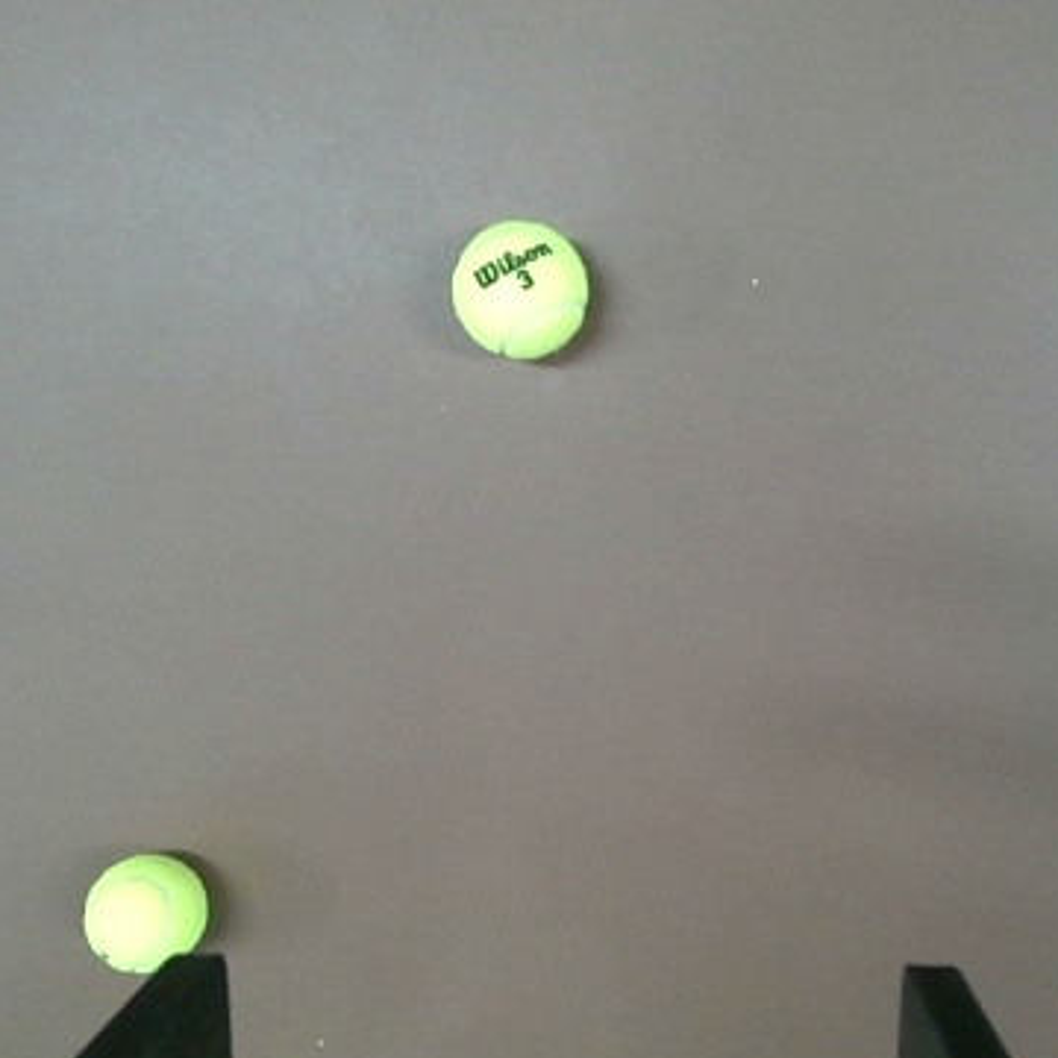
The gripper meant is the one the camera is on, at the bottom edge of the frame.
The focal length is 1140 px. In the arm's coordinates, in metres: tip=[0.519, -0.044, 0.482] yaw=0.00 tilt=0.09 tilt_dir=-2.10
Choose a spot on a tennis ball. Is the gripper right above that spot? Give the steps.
Tennis ball: pixel (521, 283)
Going straight down, the gripper lands at: (657, 568)
Error right in the picture ≈ -0.062 m
Error up in the picture ≈ 0.151 m
Picture right, in the arm's axes = (cos(yaw), sin(yaw)) = (cos(0.00), sin(0.00)) = (1.000, 0.000)
Picture up, in the arm's axes = (-sin(yaw), cos(yaw)) = (0.000, 1.000)
Move = error right · picture right + error up · picture up = -0.062 · (1.000, 0.000) + 0.151 · (0.000, 1.000) = (-0.062, 0.151) m
Target = tip + move = (0.519, -0.044) + (-0.062, 0.151) = (0.457, 0.107) m
Length of the move = √((-0.062)² + 0.151²) = 0.163 m
Lined up (within 0.02 m)? 0.163 ≥ 0.02, so no
